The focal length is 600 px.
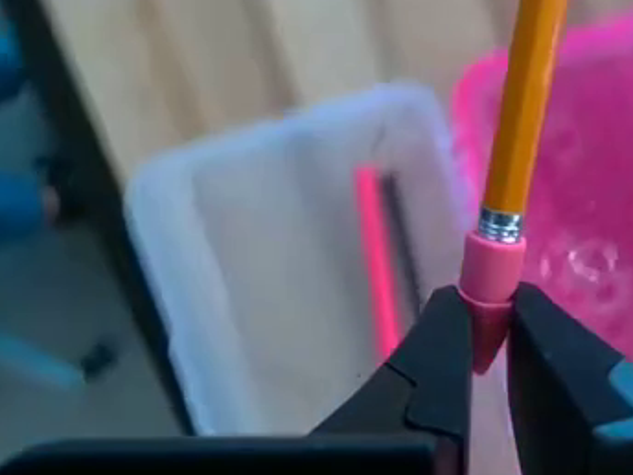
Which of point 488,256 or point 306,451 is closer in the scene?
point 306,451

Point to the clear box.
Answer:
[236, 225]

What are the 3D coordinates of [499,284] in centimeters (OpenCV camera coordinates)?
(2.9, 0.8, 9.2)

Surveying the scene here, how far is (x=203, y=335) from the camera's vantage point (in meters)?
0.292

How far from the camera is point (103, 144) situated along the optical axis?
29.0 cm

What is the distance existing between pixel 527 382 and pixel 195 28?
23.4 cm

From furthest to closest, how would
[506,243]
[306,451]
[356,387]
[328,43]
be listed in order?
[356,387] → [328,43] → [506,243] → [306,451]

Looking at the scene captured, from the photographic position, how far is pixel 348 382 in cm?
27.8

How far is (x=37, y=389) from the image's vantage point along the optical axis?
1.345 m

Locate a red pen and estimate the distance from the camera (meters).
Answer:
(376, 254), 0.259 meters

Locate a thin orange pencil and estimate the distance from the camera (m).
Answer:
(540, 43), 0.082 m

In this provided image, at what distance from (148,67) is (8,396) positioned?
1279mm

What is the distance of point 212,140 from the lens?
0.275m

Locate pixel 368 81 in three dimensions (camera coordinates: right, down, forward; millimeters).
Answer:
(23, -66, 251)

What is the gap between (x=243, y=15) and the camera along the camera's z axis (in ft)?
0.858

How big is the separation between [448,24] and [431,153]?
5.4cm

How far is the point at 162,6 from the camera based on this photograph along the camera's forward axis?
27.1cm

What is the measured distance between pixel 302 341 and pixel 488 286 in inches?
7.66

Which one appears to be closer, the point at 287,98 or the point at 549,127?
the point at 549,127

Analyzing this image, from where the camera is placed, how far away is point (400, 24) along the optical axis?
0.797 ft
